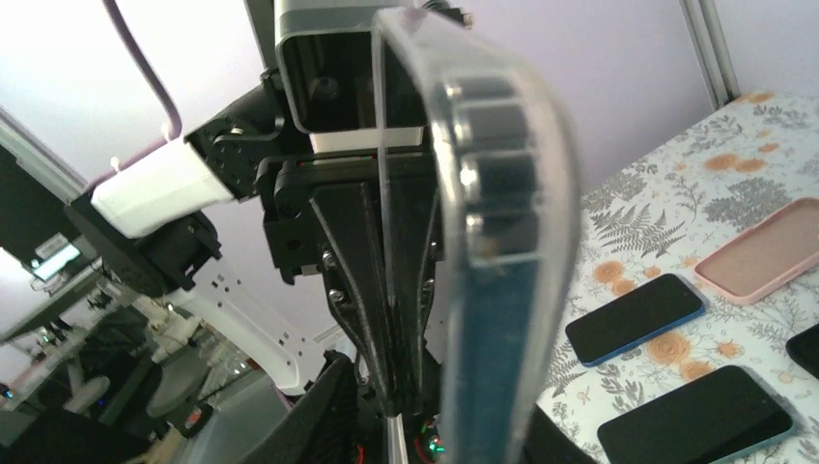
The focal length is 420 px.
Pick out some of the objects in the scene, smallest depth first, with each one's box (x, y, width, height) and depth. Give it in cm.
- black smartphone: [598, 366, 197, 98]; 35.8 cm
- pink phone case: [694, 198, 125, 106]; 44.6 cm
- black smartphone: [565, 274, 139, 92]; 47.4 cm
- gray stool: [146, 347, 64, 72]; 146.6 cm
- gray stool: [64, 376, 46, 39]; 177.0 cm

